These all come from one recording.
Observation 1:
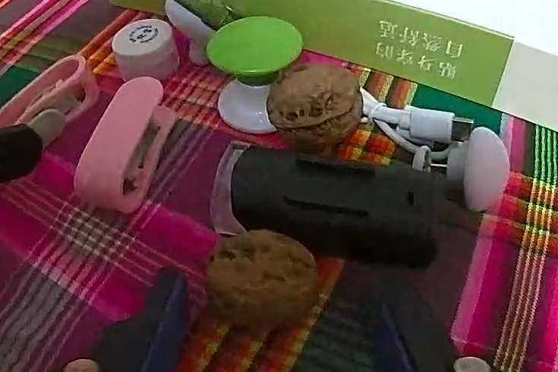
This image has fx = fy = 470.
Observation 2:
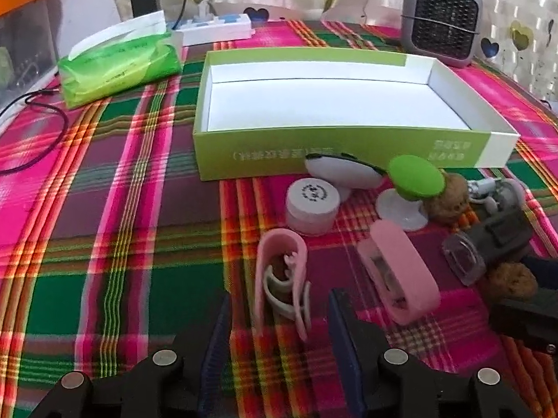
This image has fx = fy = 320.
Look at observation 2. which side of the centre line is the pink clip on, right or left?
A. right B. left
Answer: A
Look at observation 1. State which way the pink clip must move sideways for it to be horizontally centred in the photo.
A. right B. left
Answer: A
